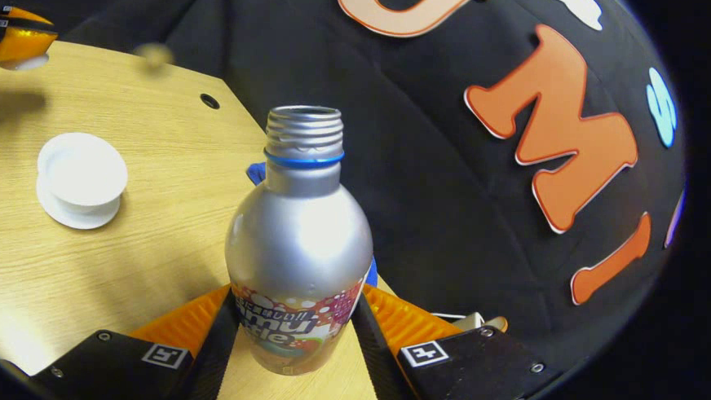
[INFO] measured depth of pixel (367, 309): 122mm.
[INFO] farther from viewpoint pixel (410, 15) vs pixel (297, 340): Pixel (410, 15).
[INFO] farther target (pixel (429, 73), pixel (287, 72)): Pixel (287, 72).
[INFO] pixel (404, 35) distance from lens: 427mm.
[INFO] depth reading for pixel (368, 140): 527mm.
